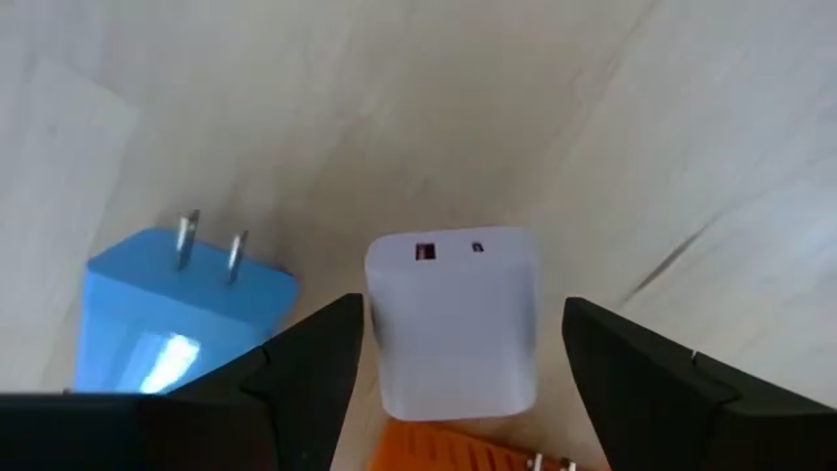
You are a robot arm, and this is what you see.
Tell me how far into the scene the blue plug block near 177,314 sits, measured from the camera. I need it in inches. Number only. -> 3.8
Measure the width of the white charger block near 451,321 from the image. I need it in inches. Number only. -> 1.5
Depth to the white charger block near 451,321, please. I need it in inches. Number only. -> 3.9
